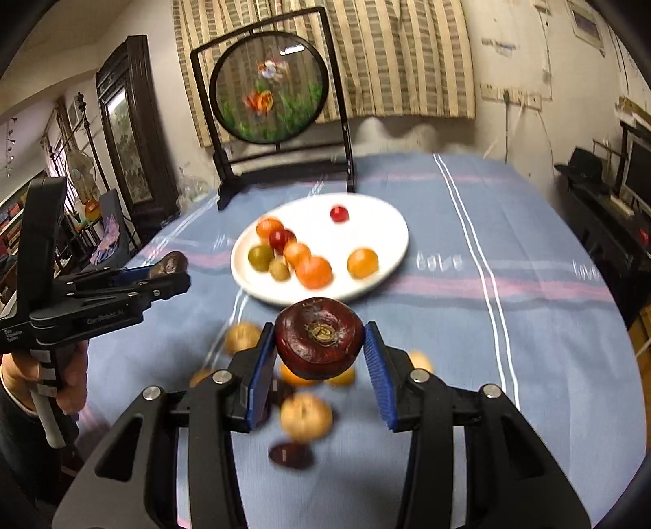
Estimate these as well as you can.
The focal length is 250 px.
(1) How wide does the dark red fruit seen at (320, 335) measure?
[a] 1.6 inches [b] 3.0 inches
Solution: a
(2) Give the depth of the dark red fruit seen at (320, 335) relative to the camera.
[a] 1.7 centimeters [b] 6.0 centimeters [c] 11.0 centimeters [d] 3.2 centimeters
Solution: c
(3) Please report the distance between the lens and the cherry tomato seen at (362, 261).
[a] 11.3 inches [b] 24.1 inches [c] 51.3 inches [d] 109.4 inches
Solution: a
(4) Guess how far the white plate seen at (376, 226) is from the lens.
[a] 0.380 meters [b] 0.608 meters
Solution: a
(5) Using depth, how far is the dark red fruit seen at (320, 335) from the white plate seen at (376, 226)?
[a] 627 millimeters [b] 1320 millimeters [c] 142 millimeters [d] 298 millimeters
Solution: d
